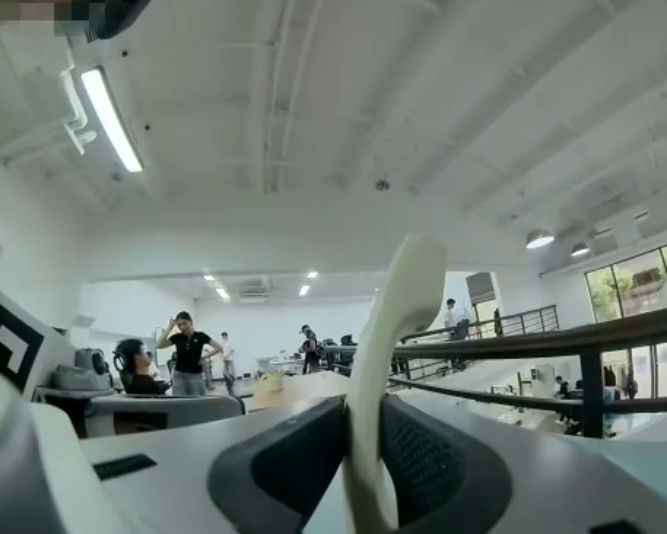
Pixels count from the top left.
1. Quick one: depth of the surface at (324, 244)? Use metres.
approx. 3.579 m
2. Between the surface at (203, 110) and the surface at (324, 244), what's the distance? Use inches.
approx. 96.9 in
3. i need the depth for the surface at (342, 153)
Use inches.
approx. 123.3 in
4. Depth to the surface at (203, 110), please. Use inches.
approx. 85.1 in
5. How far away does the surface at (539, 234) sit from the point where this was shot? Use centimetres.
approx. 268.7 cm
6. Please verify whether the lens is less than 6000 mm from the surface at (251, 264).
yep
